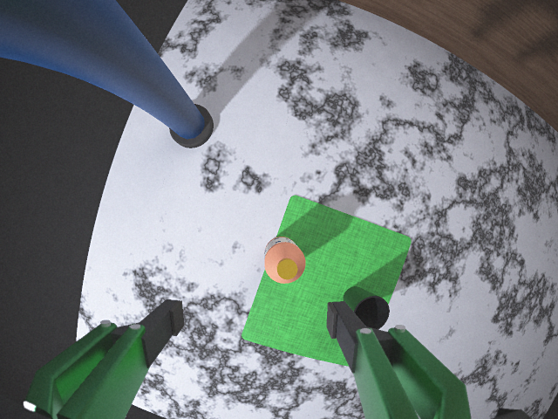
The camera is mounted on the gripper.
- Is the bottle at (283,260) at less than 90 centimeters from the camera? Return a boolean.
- True
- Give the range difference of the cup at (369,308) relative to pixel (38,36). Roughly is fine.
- 47 centimeters.
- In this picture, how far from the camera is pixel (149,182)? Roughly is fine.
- 56 centimeters.
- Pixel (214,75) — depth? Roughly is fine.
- 56 centimeters.
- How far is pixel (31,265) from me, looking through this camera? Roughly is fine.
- 114 centimeters.
